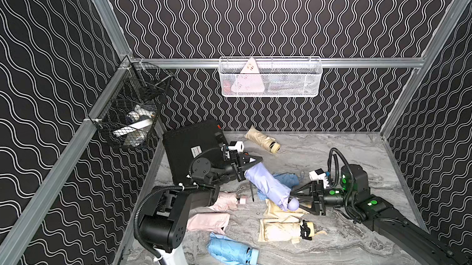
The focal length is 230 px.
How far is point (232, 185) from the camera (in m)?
1.028
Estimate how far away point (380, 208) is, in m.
0.591
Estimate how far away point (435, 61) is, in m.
0.918
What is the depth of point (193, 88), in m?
1.082
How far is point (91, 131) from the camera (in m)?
0.705
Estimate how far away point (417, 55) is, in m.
0.945
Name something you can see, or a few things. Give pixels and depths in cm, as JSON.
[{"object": "pink umbrella sleeve", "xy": [213, 222], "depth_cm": 87.3}, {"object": "beige umbrella with wooden handle", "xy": [270, 230], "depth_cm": 85.7}, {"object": "white roll in basket", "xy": [138, 122], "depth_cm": 77.2}, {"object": "white wire basket", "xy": [272, 82], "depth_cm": 97.5}, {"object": "pink triangle card", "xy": [242, 83], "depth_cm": 89.6}, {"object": "black wire basket", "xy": [126, 116], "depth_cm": 85.8}]
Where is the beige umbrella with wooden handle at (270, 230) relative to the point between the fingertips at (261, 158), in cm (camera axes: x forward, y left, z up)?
6.9, -3.3, -26.3
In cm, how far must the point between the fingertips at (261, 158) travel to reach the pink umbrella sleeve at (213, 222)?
31.2
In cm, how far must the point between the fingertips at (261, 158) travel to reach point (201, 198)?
24.1
